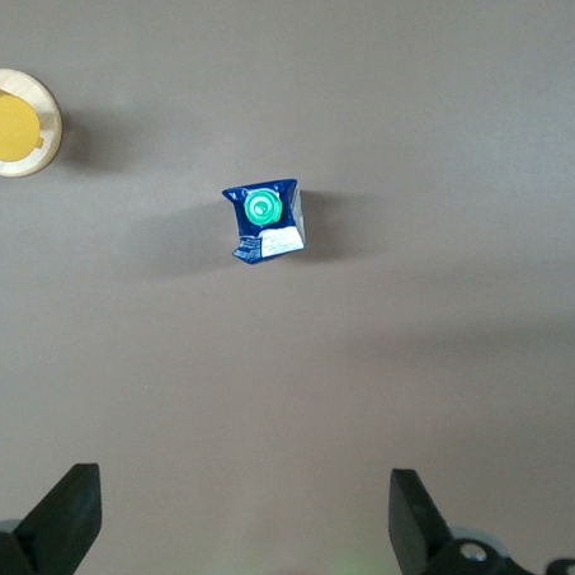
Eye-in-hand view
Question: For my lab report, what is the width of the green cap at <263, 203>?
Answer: About 1.3in

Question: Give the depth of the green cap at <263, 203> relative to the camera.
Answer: About 17.5in

